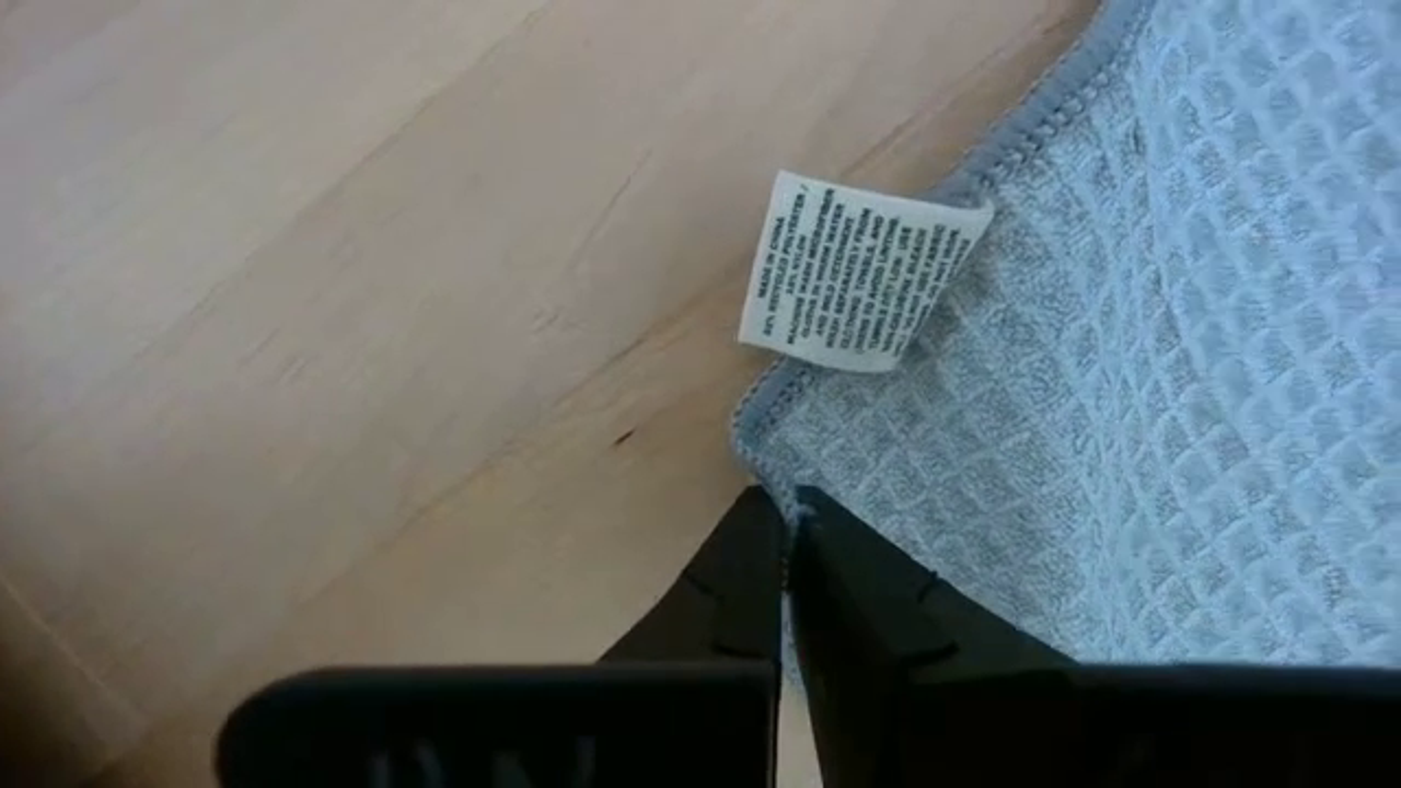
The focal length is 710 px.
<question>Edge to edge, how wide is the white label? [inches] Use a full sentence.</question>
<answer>The white label is roughly 1.0 inches across.</answer>
